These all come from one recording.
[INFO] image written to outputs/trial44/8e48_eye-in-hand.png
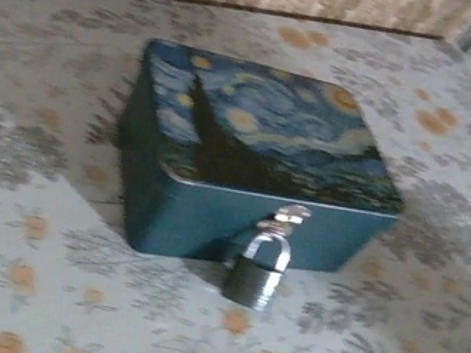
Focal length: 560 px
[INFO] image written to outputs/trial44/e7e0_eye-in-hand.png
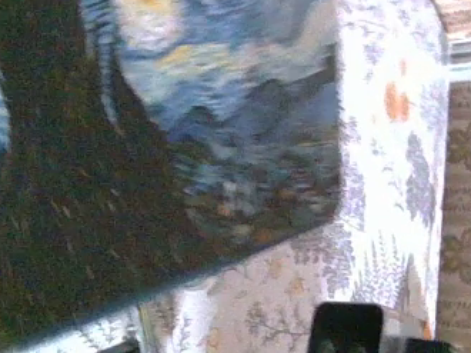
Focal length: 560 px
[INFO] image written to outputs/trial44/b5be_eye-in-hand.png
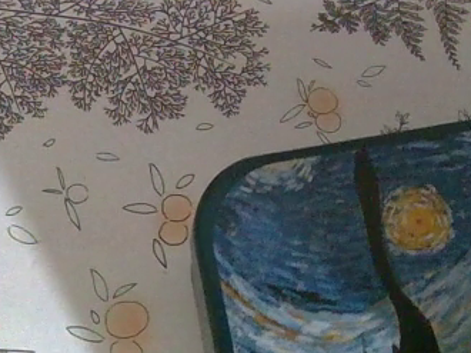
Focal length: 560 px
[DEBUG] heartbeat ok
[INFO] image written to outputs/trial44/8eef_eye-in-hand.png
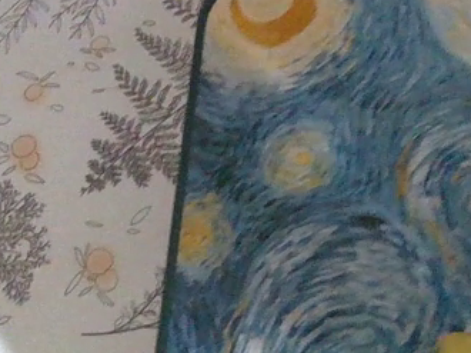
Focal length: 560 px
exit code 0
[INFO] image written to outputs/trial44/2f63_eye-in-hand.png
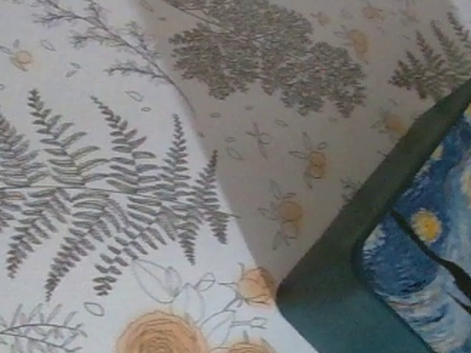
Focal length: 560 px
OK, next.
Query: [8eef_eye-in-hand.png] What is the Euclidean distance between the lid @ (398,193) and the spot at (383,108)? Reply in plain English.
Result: From the lid @ (398,193) to the spot at (383,108) it is 1.8 cm.
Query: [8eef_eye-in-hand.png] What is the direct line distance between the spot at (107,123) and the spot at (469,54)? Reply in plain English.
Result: The distance from the spot at (107,123) to the spot at (469,54) is 13.9 cm.
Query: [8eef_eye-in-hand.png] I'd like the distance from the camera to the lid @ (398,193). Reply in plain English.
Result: The lid @ (398,193) is at a depth of 10.9 cm.
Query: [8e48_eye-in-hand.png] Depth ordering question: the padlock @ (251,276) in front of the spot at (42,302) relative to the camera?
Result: no
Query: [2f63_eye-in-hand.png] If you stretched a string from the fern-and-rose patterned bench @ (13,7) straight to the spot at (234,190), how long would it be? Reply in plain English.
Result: distance from the fern-and-rose patterned bench @ (13,7) to the spot at (234,190) is roughly 15.0 cm
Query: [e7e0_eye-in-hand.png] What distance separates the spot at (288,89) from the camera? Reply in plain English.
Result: From the lens, the spot at (288,89) is about 16.9 cm away.
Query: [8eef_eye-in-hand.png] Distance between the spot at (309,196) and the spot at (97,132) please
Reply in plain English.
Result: A string stretched from the spot at (309,196) to the spot at (97,132) would measure 12.4 cm.
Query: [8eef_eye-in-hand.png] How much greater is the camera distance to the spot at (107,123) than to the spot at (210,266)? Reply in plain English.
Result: The camera's distance to the spot at (107,123) is greater than its distance to the spot at (210,266) by 10.3 cm.
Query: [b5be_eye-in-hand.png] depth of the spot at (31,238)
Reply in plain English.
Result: The camera sees the spot at (31,238) at a depth of 16.8 cm.
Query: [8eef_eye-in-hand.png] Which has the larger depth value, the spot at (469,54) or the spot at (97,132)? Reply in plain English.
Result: Looking at the spot at (469,54) and the spot at (97,132), the one further back is the spot at (97,132).
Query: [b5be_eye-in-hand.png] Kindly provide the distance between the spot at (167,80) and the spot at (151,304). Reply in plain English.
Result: Between the spot at (167,80) and the spot at (151,304), the distance is 7.4 cm.
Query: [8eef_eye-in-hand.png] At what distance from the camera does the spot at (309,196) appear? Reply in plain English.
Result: Measured from the camera, the spot at (309,196) is 11.2 cm away.
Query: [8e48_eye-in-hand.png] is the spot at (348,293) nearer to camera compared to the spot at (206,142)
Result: no
